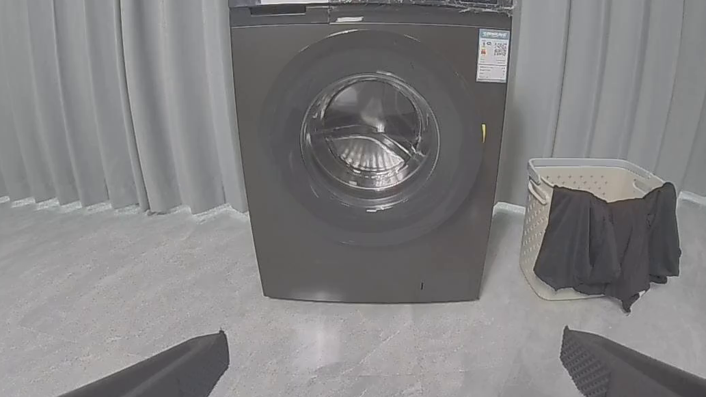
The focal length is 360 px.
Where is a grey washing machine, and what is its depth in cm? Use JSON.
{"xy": [367, 70], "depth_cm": 73.4}
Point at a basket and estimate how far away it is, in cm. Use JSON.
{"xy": [613, 179], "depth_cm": 106.1}
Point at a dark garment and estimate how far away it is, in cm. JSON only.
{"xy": [617, 248], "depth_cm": 79.7}
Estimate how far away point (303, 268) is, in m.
0.891
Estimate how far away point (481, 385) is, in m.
0.690
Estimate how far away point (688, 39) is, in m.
1.288
